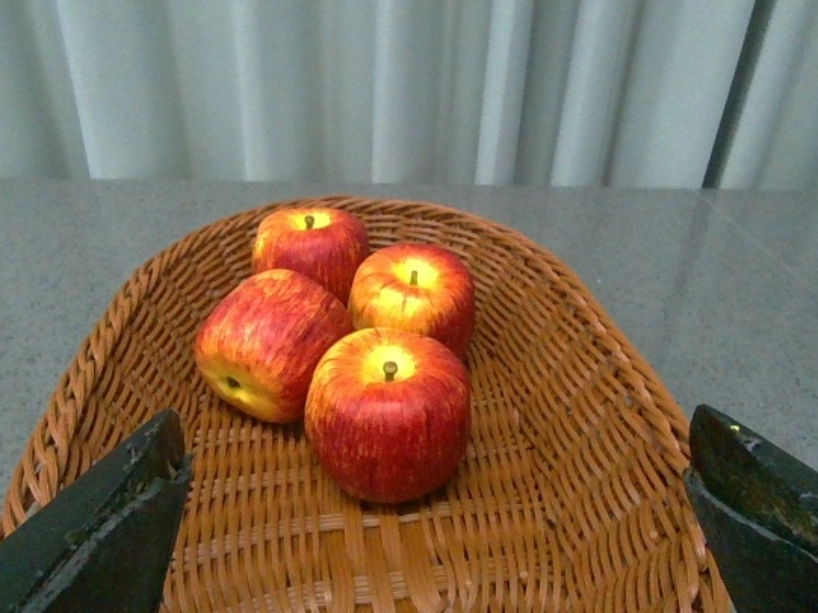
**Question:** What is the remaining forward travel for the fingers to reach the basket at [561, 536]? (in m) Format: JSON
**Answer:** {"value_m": 0.079}

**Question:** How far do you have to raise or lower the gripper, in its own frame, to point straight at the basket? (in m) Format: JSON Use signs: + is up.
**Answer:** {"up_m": -0.138}

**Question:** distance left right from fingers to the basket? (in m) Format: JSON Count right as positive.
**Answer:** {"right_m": 0.066}

